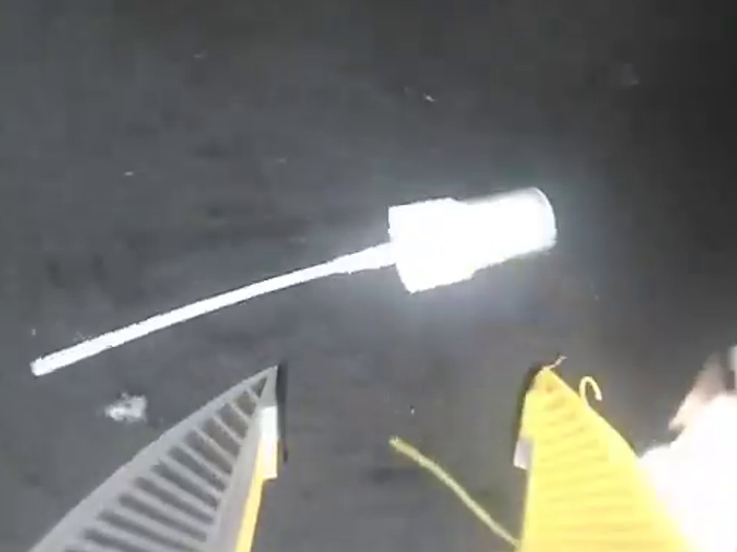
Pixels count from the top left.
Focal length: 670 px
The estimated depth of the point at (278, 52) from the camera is 17 cm.
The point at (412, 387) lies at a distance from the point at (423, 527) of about 7 cm.
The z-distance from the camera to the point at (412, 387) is 22 cm.
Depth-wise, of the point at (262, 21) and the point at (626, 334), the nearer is the point at (262, 21).
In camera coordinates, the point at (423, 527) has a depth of 25 cm.
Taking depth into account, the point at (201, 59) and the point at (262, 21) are 2 cm apart.
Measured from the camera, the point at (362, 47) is 17 cm away.
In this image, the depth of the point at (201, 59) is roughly 17 cm.
